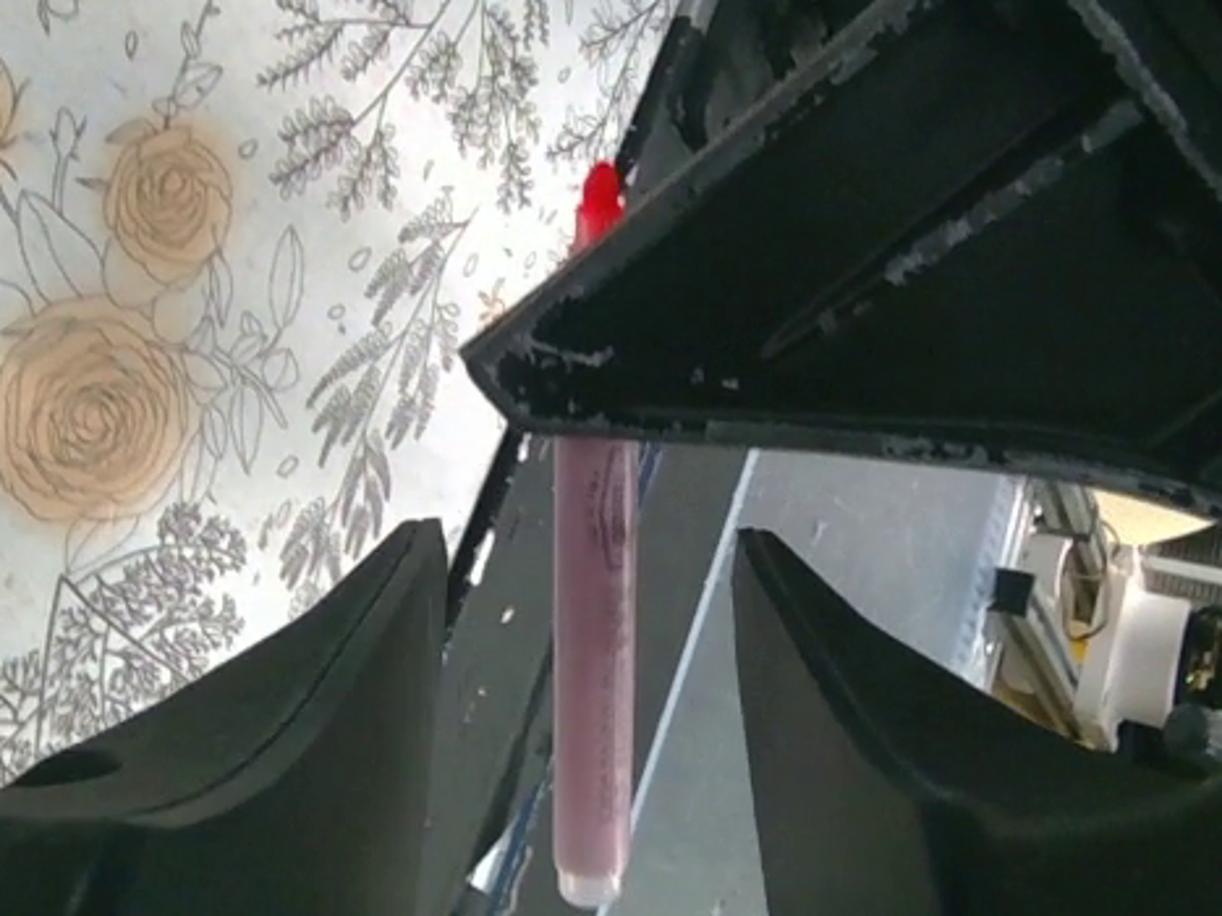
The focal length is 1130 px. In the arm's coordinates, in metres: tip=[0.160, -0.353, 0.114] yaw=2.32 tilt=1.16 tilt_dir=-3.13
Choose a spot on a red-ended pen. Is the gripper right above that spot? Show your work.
Red-ended pen: at (592, 584)
Going straight down, the gripper lands at: (593, 540)
Error right in the image ≈ 0.000 m
Error up in the image ≈ -0.006 m
Image right, in the arm's axes = (cos(yaw), sin(yaw)) = (cos(2.32), sin(2.32)) = (-0.681, 0.732)
Image up, in the arm's axes = (-sin(yaw), cos(yaw)) = (-0.732, -0.681)
Move = error right × image right + error up × image up = 0.000 × (-0.681, 0.732) + (-0.006) × (-0.732, -0.681) = (0.004, 0.004) m
Target = tip + move = (0.160, -0.353) + (0.004, 0.004) = (0.164, -0.349) m
Length of the move = √(0.004² + 0.004²) = 0.006 m
Lined up (within 0.02 m)? 0.006 < 0.02, so yes
